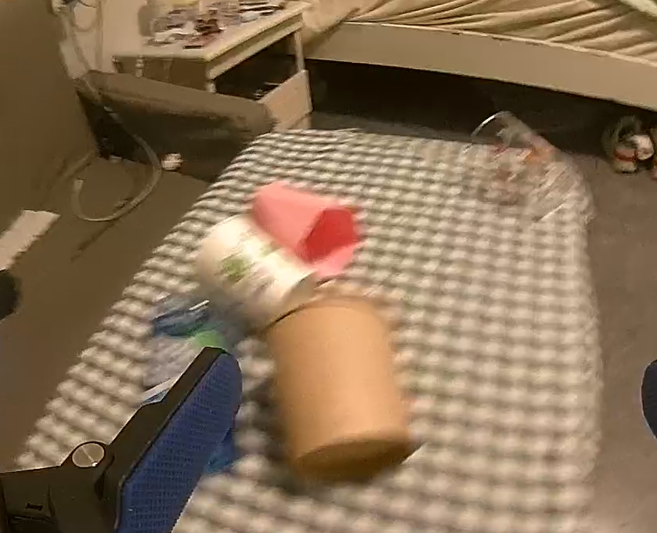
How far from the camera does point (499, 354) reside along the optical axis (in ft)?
1.098

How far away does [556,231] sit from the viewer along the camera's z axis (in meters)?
0.415

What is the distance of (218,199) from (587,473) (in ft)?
1.411

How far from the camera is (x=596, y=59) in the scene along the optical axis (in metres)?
1.089

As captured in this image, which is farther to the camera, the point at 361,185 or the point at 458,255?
the point at 361,185

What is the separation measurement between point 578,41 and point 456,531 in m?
1.299

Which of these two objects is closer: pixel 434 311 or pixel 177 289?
pixel 434 311

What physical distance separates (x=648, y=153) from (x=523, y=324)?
1248mm

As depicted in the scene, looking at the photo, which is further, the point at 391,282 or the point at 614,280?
the point at 614,280

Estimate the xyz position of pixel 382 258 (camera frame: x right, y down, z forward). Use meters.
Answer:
(0.048, -0.007, 0.425)

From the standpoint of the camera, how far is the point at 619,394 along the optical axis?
31.13 inches

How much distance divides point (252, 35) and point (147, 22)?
0.376 m

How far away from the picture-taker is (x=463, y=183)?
1.603ft

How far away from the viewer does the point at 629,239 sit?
1.078 meters

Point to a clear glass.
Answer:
(522, 167)

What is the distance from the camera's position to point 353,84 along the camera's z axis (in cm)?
178.1

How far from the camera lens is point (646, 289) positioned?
3.138 ft

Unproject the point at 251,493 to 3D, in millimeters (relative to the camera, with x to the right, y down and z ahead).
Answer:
(-56, 146, 288)

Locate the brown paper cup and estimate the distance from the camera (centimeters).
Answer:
[338,387], 25.8 centimeters
